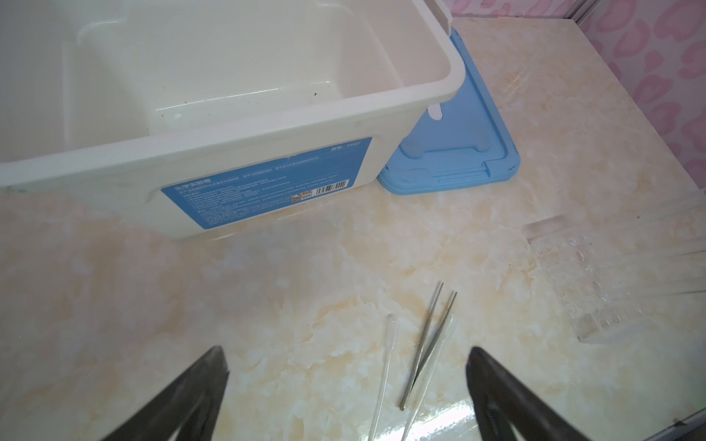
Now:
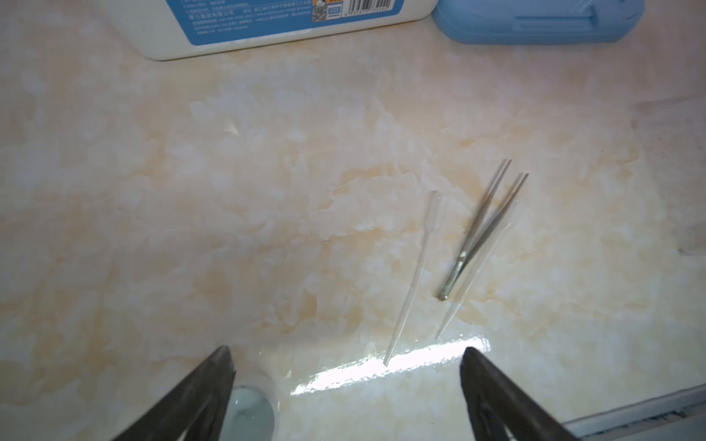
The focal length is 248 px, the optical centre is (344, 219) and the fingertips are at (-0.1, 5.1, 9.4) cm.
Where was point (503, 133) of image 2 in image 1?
[436, 260]
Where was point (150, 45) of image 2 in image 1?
[170, 232]
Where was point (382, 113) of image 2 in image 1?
[346, 256]
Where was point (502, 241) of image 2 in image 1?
[445, 349]
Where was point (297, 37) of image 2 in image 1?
[281, 209]
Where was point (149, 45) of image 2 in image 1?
[170, 232]
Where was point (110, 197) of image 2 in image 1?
[137, 354]
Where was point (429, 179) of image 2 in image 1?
[384, 305]
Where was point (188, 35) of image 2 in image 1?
[200, 224]
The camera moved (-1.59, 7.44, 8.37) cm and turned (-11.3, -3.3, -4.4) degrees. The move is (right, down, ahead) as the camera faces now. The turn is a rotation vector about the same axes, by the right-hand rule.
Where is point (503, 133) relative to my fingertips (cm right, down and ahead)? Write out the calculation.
In image 1: (436, 260)
Lens distortion: small, but non-square pixels can throw off triangulation
Depth by eye ≈ 24.0 cm
Right of the camera ≈ 15.5 cm
Down from the camera ≈ -7.9 cm
Offset = (right, down, depth) − fingertips = (15.5, -7.9, 24.0) − (-0.1, 5.1, 9.4) = (15.6, -13.0, 14.6) cm
Is that point where the fingertips would close? no
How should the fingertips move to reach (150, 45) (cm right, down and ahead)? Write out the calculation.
In image 1: (170, 232)
Lens distortion: small, but non-square pixels can throw off triangulation
Depth by eye ≈ 19.2 cm
Right of the camera ≈ -15.1 cm
Down from the camera ≈ -12.7 cm
Offset = (right, down, depth) − fingertips = (-15.1, -12.7, 19.2) − (-0.1, 5.1, 9.4) = (-15.0, -17.8, 9.8) cm
Is that point where the fingertips would close? no
